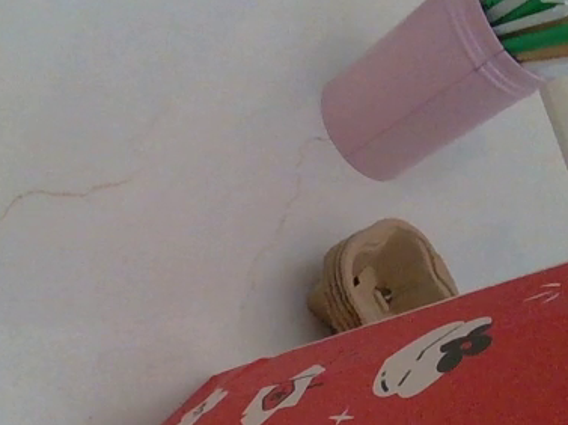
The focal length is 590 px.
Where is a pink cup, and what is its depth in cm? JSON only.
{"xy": [440, 74], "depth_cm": 42.0}
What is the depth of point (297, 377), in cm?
25.8
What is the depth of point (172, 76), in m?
0.423
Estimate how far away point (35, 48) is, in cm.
36.5
